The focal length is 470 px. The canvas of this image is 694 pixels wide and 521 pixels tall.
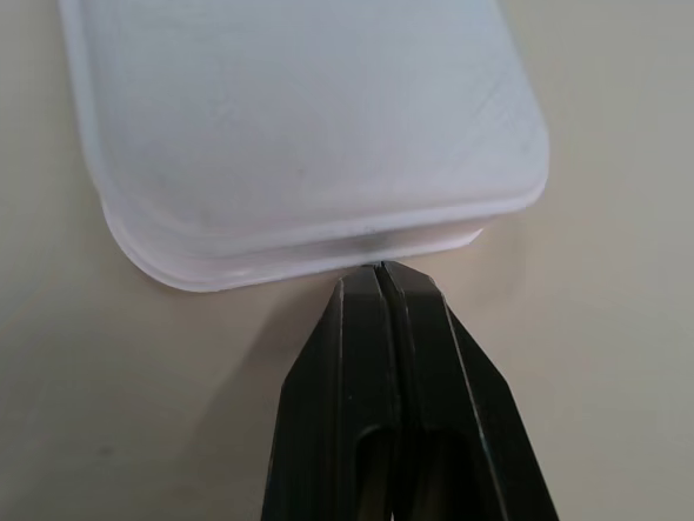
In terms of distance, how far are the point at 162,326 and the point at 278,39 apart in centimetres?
6.0

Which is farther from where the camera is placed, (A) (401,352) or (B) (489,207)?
(B) (489,207)

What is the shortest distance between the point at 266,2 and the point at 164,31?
21 millimetres

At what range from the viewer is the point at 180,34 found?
84 mm

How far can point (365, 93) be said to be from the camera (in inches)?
3.56

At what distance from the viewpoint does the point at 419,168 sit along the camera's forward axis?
3.51 inches

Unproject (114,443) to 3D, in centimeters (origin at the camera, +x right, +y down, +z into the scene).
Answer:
(-4.0, 3.2, 7.9)

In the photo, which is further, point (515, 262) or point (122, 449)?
point (515, 262)

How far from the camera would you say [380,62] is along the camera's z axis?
0.310 ft

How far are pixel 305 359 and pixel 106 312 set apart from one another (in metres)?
0.04

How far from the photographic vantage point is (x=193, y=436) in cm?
8.3

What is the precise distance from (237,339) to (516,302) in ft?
0.22

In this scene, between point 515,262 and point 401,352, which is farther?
point 515,262

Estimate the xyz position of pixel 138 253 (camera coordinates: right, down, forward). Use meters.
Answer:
(-0.039, -0.001, 0.087)

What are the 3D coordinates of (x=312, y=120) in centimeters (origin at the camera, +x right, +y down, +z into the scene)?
(-0.6, -2.6, 8.5)

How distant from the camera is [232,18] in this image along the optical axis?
8.8 centimetres

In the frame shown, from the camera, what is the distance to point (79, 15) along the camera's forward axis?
3.23 inches

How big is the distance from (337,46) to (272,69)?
0.050 feet

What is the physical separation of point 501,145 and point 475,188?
1.3 centimetres

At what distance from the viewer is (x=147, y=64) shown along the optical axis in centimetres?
8.0

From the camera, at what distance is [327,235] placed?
8.5cm
